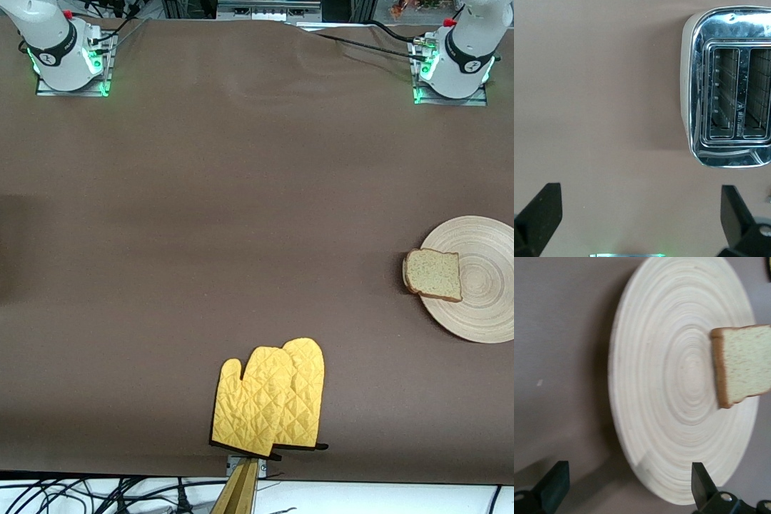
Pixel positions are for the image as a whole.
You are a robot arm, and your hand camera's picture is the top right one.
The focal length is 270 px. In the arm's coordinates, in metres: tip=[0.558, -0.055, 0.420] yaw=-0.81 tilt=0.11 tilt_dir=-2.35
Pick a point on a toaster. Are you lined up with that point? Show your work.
Toaster: at (738, 98)
Going straight down, the gripper lands at: (653, 75)
Gap right in the picture ≈ 0.130 m
Gap up in the picture ≈ -0.007 m
Picture right, in the arm's axes = (cos(yaw), sin(yaw)) = (cos(-0.81), sin(-0.81)) = (0.689, -0.724)
Picture up, in the arm's axes = (-sin(yaw), cos(yaw)) = (0.724, 0.689)
Move = gap right × picture right + gap up × picture up = 0.130 × (0.689, -0.724) + (-0.007) × (0.724, 0.689) = (0.085, -0.099) m
Goal = tip + move = (0.558, -0.055) + (0.085, -0.099) = (0.643, -0.154) m
Length of the move = √(0.085² + (-0.099)²) = 0.130 m
Lined up (within 0.02 m)? 0.130 ≥ 0.02, so no
